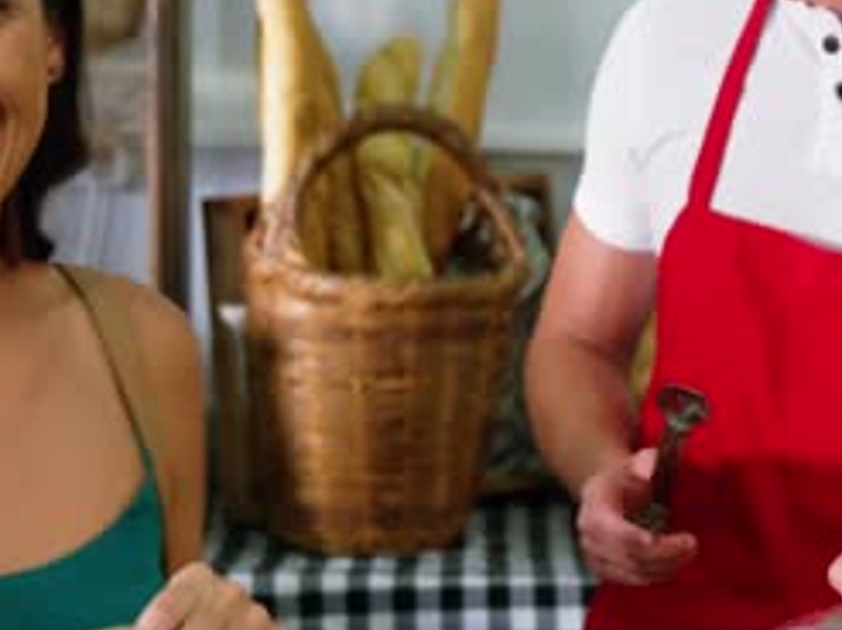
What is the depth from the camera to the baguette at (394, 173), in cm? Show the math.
Edges: (386, 40), (402, 280)
Actual size parallel to the image plane ≈ 27.9 cm
Size in pixels = √((402 - 386)² + (280 - 40)²) = 241 px
Focal length ≈ 2020 px
Depth = focal length × actual size / size in pixels = 2020 × 27.9 / 241 = 233.9 cm
